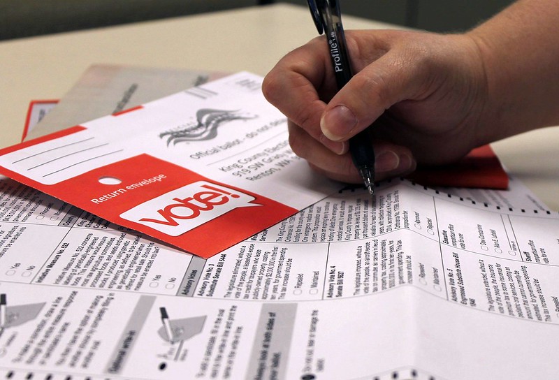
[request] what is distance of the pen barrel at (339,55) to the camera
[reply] Estimated at 41.8 cm.
